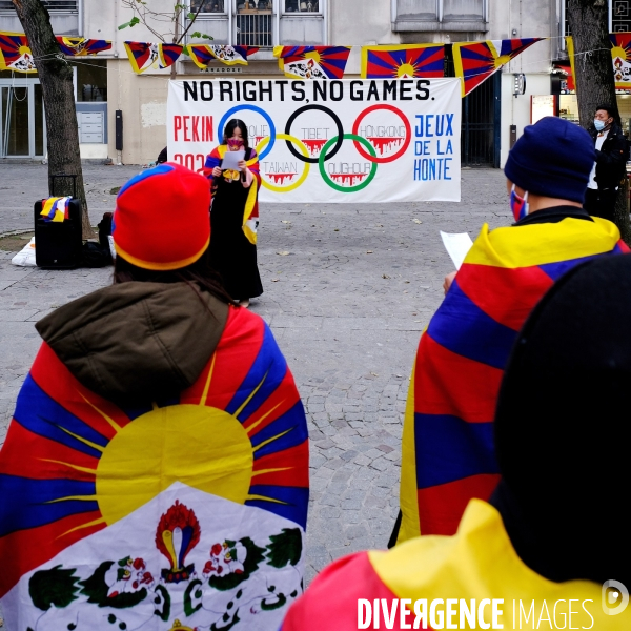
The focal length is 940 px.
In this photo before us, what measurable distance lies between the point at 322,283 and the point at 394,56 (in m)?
6.80

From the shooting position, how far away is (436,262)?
10922 millimetres

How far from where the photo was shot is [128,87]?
29.1 meters

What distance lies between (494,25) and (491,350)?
90.7ft

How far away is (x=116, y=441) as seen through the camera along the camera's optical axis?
2326 mm

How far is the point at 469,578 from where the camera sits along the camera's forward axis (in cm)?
104

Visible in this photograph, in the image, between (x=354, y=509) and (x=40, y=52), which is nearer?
(x=354, y=509)

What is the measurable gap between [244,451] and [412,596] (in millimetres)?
1405

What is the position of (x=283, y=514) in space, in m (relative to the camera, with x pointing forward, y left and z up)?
(2.49, 0.08, -0.53)

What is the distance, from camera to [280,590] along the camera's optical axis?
8.08 ft

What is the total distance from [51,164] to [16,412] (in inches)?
407

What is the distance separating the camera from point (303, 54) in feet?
56.4

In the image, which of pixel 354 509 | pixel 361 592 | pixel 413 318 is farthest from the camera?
pixel 413 318

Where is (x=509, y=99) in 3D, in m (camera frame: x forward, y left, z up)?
(28.97, -5.97, 6.64)

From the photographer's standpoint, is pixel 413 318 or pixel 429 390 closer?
pixel 429 390

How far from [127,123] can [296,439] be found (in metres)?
28.1

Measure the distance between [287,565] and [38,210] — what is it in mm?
8537

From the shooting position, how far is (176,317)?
7.66 ft

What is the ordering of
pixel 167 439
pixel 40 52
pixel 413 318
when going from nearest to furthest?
pixel 167 439
pixel 413 318
pixel 40 52

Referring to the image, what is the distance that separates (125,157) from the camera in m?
29.4

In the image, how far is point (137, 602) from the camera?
91.2 inches

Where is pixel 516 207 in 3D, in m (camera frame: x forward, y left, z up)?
(3.00, -0.64, 0.34)

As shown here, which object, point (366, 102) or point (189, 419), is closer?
point (189, 419)
